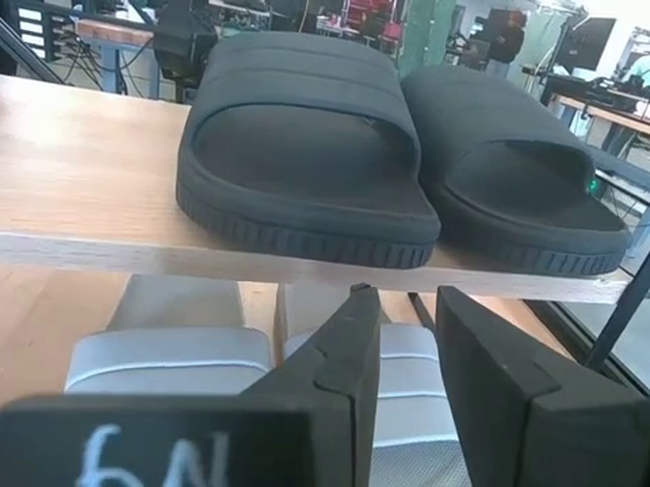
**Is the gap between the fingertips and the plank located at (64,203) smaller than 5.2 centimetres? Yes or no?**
No

